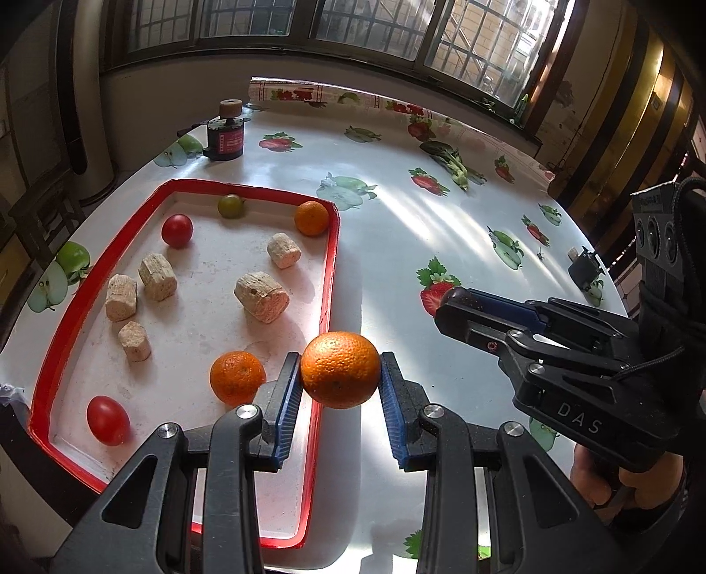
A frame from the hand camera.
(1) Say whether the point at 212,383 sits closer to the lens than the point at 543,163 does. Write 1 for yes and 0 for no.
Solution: 1
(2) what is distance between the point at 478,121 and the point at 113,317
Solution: 155 centimetres
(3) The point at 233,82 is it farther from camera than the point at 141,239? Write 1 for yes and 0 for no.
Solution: 1
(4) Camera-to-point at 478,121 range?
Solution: 107 centimetres
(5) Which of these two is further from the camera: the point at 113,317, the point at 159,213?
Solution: the point at 159,213
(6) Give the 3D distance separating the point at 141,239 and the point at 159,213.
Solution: 4 centimetres
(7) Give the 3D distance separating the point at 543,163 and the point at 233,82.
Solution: 178 centimetres
